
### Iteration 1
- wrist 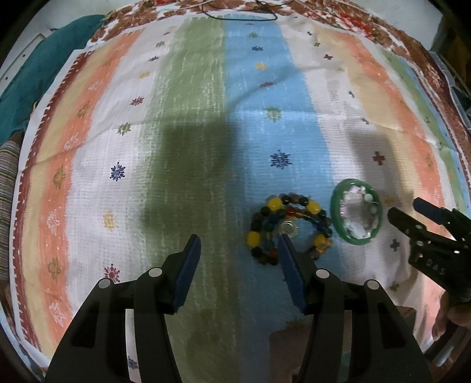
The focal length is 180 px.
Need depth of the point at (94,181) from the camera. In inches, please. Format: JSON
{"result_in": 6.6}
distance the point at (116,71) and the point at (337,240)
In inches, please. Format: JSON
{"result_in": 17.8}
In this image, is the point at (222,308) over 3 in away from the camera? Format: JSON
{"result": true}
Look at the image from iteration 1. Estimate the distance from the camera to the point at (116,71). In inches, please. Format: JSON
{"result_in": 9.1}
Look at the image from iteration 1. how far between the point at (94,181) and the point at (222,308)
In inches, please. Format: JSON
{"result_in": 7.9}

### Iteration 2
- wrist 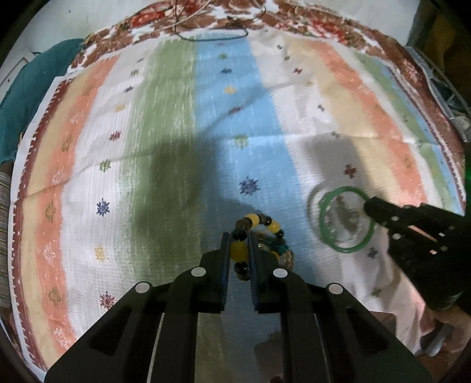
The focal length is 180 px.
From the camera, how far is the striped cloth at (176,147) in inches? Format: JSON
{"result_in": 8.5}

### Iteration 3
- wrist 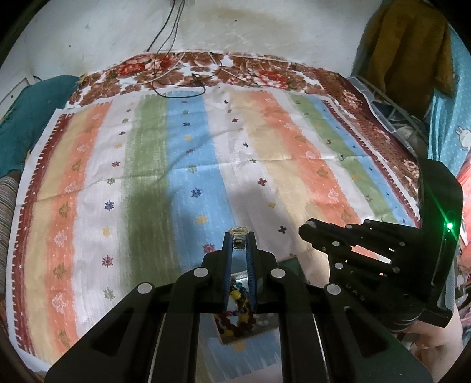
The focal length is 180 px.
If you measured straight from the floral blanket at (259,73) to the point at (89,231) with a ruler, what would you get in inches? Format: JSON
{"result_in": 34.7}
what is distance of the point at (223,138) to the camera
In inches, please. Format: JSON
{"result_in": 17.6}

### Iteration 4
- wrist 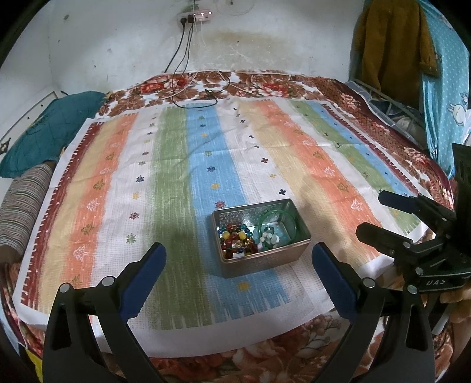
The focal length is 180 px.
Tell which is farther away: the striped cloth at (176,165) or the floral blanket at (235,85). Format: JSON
{"result": "floral blanket"}
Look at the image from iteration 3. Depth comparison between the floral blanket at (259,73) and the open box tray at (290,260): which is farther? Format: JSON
{"result": "floral blanket"}
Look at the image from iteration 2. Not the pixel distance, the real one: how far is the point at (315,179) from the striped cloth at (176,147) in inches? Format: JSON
{"result_in": 7.0}
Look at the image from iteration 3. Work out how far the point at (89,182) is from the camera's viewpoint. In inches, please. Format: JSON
{"result_in": 12.1}
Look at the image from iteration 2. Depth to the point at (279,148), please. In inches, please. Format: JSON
{"result_in": 8.7}
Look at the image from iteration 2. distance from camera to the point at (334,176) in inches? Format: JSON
{"result_in": 8.3}
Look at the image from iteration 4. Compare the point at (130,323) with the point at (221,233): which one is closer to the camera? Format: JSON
{"result": "point at (130,323)"}
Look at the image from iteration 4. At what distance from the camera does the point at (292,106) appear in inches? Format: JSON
{"result_in": 30.3}
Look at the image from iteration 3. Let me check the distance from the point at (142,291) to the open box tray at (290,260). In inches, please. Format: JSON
{"result_in": 8.9}
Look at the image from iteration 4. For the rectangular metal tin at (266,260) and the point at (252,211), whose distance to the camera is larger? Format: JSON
{"result": "point at (252,211)"}
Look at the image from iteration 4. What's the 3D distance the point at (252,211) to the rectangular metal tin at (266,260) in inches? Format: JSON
{"result_in": 3.6}
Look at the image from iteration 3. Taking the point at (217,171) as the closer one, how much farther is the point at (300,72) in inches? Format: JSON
{"result_in": 16.6}
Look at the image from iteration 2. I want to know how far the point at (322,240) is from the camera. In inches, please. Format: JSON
{"result_in": 7.3}
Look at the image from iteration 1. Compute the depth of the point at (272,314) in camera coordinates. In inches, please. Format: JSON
{"result_in": 5.6}
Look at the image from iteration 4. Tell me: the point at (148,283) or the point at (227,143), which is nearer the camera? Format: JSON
{"result": "point at (148,283)"}
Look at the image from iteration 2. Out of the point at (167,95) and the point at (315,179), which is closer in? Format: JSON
{"result": "point at (315,179)"}
